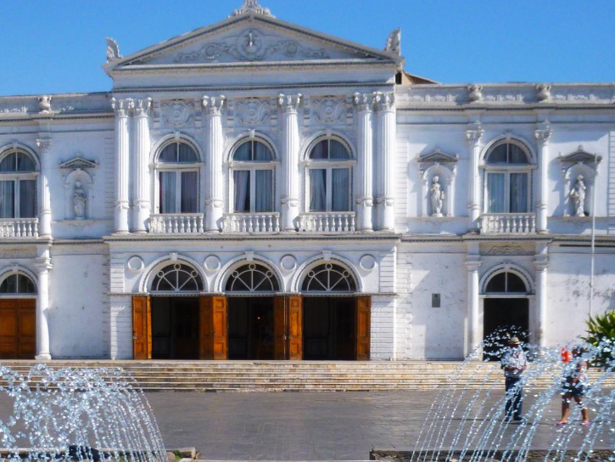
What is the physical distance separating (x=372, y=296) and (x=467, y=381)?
14.4 ft

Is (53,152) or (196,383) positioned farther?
(53,152)

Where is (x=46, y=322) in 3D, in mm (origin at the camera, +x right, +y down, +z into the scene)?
(-9185, 3208, 31434)

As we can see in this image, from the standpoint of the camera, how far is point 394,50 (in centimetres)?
3007

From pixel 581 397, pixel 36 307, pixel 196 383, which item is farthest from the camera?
pixel 36 307

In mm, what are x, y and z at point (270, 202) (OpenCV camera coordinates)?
(-1296, -985, 31211)

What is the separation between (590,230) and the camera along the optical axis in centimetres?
3080

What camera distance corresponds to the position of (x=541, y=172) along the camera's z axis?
1212 inches

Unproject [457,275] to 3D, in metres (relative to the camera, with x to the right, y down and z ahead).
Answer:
(5.05, 1.49, 30.87)

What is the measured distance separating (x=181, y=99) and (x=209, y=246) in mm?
5136

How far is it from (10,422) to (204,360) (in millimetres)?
10739

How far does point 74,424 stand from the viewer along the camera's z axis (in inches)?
731

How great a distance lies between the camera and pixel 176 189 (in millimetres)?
31377

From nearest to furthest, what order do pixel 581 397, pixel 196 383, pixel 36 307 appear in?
1. pixel 581 397
2. pixel 196 383
3. pixel 36 307

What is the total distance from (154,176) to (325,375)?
9322mm

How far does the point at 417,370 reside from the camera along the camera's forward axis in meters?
28.2

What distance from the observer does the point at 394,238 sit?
98.7 feet

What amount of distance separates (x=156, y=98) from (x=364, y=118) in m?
7.14

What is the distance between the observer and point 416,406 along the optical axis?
22.7 meters

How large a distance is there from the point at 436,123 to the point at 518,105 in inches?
109

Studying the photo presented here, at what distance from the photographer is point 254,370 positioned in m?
27.5

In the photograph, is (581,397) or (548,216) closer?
(581,397)
